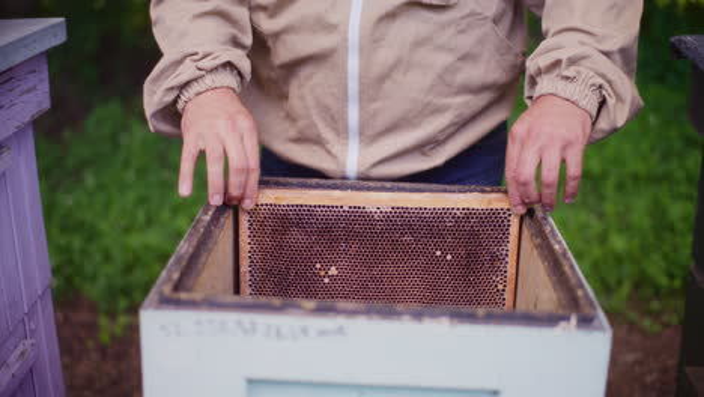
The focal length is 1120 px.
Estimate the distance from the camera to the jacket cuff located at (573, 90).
1.35 m
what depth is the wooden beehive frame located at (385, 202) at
1.46 m
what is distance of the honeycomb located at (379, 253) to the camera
1.48 m
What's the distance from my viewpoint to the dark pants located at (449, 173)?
1.60 m
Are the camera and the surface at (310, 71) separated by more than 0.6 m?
Yes
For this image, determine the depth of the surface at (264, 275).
1.48 m
